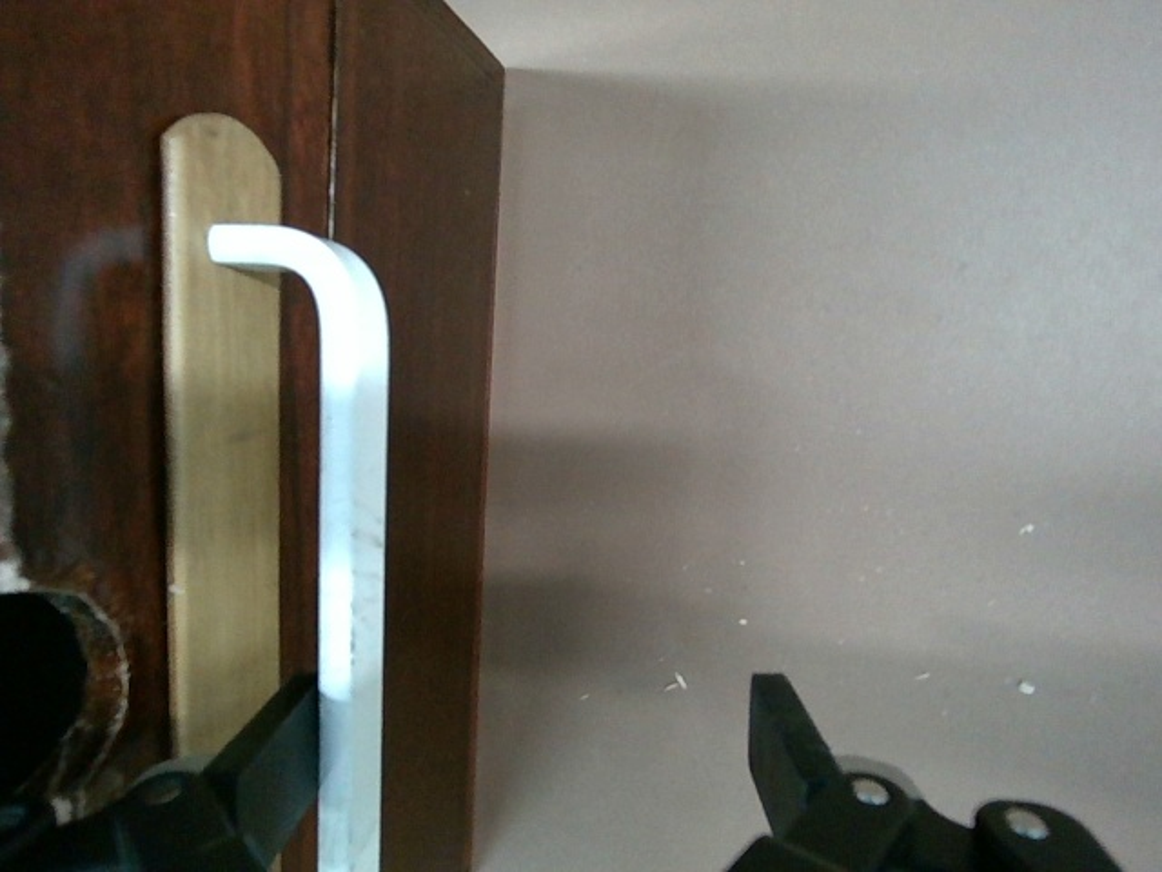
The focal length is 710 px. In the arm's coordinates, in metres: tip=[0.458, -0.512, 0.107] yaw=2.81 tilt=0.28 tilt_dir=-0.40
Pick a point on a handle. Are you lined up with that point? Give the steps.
Handle: pixel (345, 289)
Going straight down, the gripper lands at: (642, 580)
Offset right in the picture ≈ -0.022 m
Offset up in the picture ≈ 0.093 m
Picture right, in the arm's axes = (cos(yaw), sin(yaw)) = (cos(2.81), sin(2.81)) = (-0.946, 0.326)
Picture up, in the arm's axes = (-sin(yaw), cos(yaw)) = (-0.326, -0.946)
Move = offset right × picture right + offset up × picture up = -0.022 × (-0.946, 0.326) + 0.093 × (-0.326, -0.946) = (-0.010, -0.095) m
Goal = tip + move = (0.458, -0.512) + (-0.010, -0.095) = (0.448, -0.607) m
Length of the move = √((-0.010)² + (-0.095)²) = 0.096 m
Lined up (within 0.02 m)? 0.096 ≥ 0.02, so no
